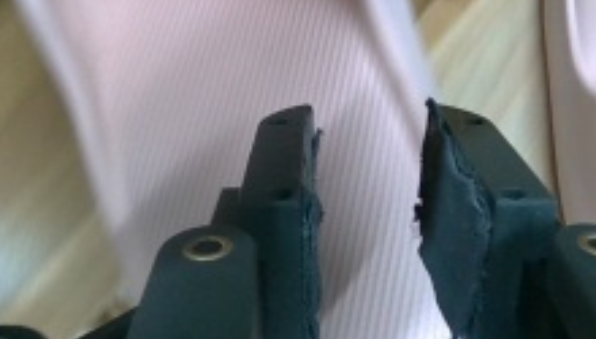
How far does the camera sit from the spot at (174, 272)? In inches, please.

around 2.9 in

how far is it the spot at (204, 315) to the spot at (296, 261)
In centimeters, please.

around 2.2 cm

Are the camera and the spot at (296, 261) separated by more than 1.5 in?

yes

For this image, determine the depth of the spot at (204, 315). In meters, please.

around 0.066 m

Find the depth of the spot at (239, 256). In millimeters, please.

around 76 mm

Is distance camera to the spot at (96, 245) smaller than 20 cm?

no

